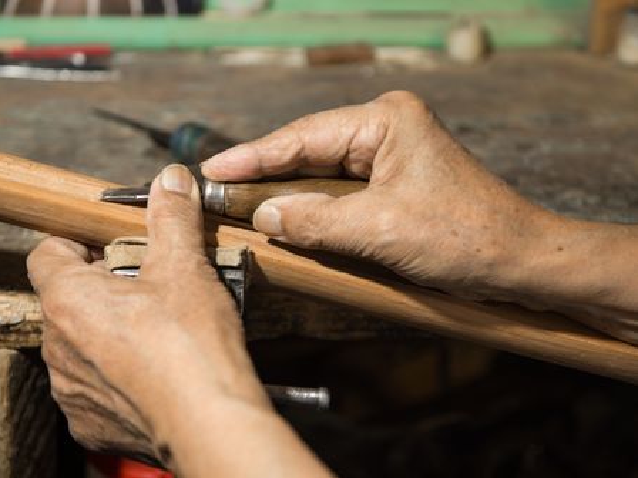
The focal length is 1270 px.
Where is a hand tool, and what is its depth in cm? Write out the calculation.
Location: (244, 194)
Endpoints: (101, 199), (366, 185)
Apparent size = sqrt((366 - 101)^2 + (199 - 185)^2) = 265 px
Physical size: about 13.4 cm
Depth = focal length * physical size / apparent size = 1270 * 13.4 / 265 = 64.2 cm
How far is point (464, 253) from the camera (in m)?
0.61
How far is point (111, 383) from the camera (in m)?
0.57
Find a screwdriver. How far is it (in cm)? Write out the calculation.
Location: (178, 138)
Endpoints: (93, 110), (228, 148)
Apparent size = sqrt((228 - 93)^2 + (148 - 110)^2) = 140 px
Physical size: about 9.1 cm
Depth = focal length * physical size / apparent size = 1270 * 9.1 / 140 = 82.5 cm
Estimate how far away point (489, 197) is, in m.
0.62
